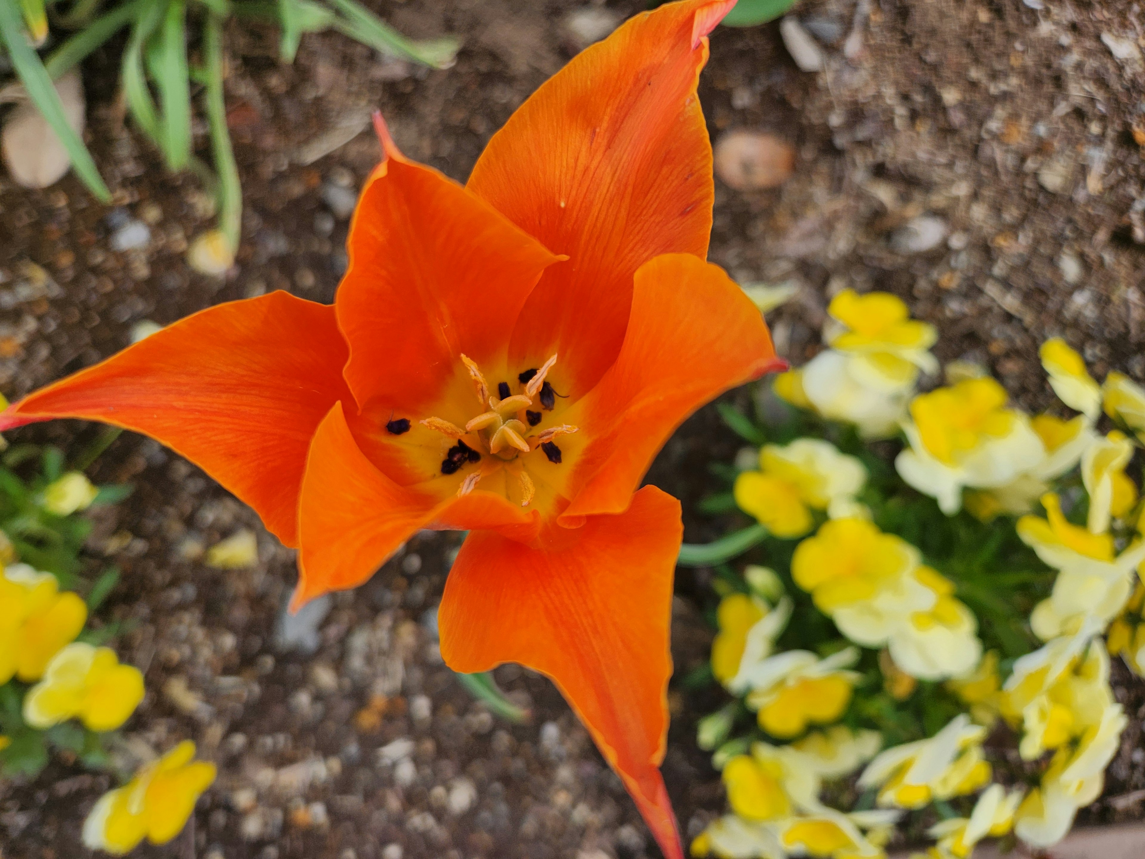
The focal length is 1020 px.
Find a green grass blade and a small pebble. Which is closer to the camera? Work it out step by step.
Green grass blade: pixel (221, 135), depth ~ 29.2 cm
Small pebble: pixel (752, 159), depth ~ 33.6 cm
Depths: 29.2 < 33.6
Closer to the camera: green grass blade
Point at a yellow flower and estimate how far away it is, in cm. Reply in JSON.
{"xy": [965, 442], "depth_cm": 24.9}
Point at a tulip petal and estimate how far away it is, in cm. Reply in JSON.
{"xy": [428, 282], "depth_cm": 18.2}
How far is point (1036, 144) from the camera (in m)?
0.339
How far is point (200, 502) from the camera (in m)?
0.309
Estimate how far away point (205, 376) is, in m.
0.174
